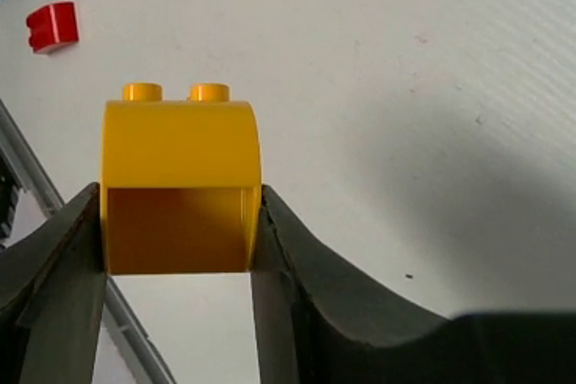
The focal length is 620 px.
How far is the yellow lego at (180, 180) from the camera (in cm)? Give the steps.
Real size ≈ 3.6 cm
Opposite edges: (180, 102), (180, 271)
Size in pixels = 271 − 102 = 169 px
Distance = focal length × real size ÷ size in pixels = 620 × 3.6 ÷ 169 = 13.2 cm
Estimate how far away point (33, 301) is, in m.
0.080
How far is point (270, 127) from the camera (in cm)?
32.6
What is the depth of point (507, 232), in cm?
23.0
